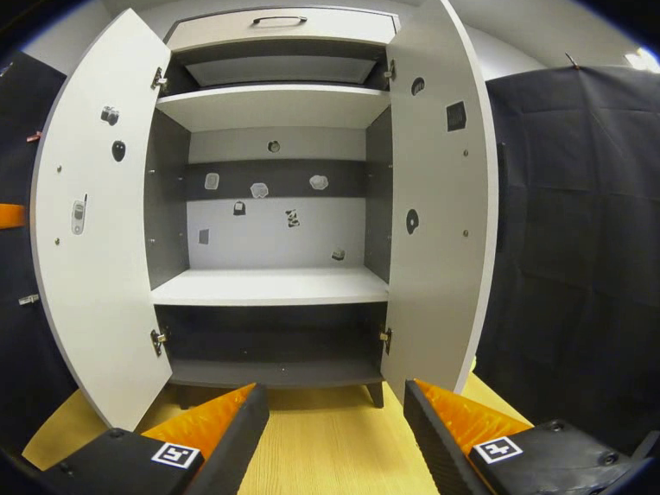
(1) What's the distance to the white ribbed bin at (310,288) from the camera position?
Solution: The camera can't see the white ribbed bin from here.
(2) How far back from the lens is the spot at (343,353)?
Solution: 622 millimetres
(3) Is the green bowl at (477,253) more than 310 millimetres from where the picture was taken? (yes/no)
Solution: This image doesn't seem to have a green bowl in it.
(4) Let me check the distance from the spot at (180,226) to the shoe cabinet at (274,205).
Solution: 256 millimetres
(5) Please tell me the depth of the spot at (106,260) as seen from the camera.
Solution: 316 millimetres
